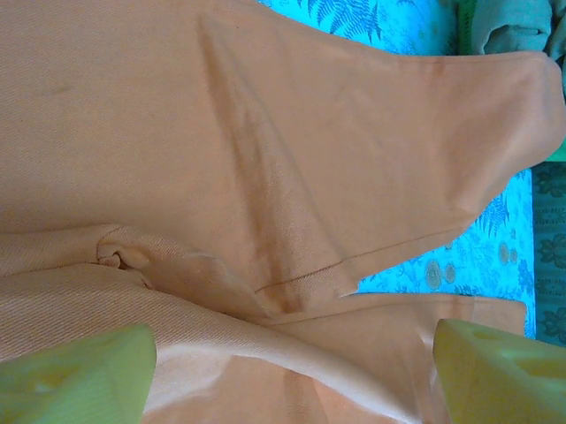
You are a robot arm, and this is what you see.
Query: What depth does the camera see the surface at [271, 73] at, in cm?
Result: 29.7 cm
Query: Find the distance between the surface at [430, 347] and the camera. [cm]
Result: 40.4 cm
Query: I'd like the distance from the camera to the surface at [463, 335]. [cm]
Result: 8.0 cm
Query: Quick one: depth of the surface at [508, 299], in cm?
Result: 55.4 cm
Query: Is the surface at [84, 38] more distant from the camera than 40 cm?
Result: No
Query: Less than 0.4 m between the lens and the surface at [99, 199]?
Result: Yes
